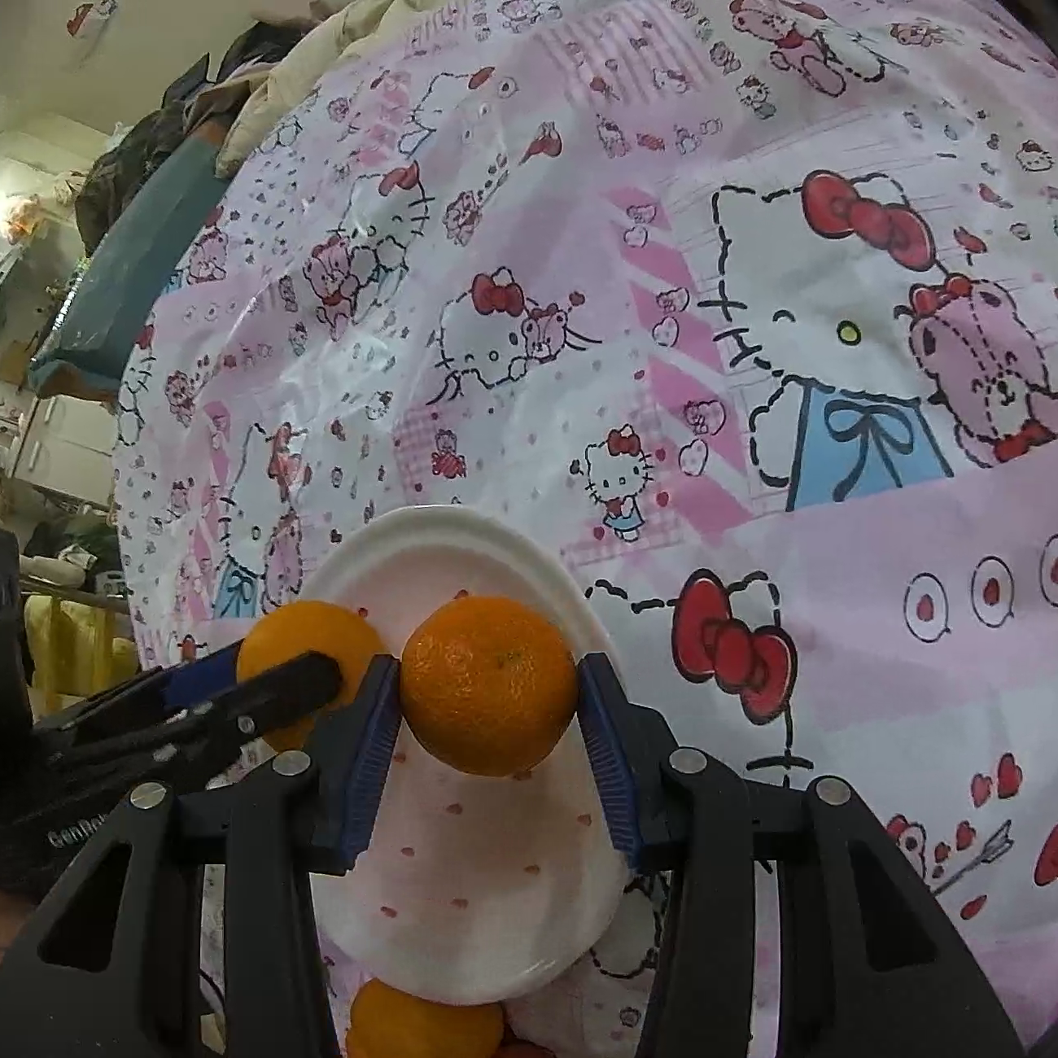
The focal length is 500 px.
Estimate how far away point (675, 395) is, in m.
0.156
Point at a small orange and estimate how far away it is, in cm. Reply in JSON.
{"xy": [489, 677], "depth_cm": 10.3}
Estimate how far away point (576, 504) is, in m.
0.173
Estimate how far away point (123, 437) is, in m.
0.377
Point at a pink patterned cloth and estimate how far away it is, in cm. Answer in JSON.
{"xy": [778, 310], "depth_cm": 13.4}
